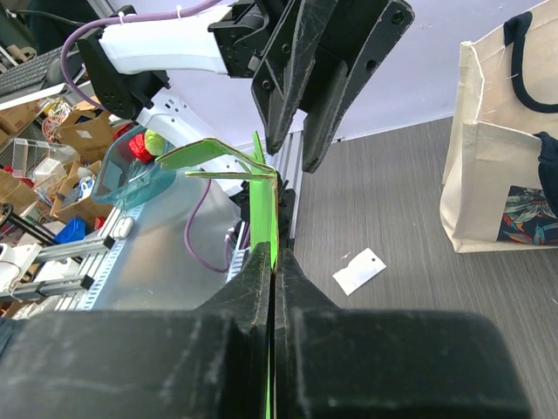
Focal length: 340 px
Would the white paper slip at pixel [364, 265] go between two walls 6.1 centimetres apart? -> yes
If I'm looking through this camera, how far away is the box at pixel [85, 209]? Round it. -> Roughly 236 centimetres.
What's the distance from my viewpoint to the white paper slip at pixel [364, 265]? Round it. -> About 56 centimetres from the camera.
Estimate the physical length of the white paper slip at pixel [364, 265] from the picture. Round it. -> Roughly 8 centimetres.
